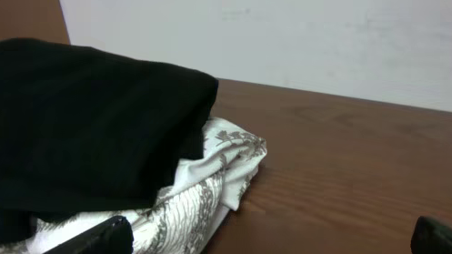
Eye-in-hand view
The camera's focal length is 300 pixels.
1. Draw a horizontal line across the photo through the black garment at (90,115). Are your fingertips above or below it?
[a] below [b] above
[a]
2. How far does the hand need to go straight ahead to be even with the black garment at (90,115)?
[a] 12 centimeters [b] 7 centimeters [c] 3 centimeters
[a]
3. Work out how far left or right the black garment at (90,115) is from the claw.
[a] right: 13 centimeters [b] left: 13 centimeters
[b]
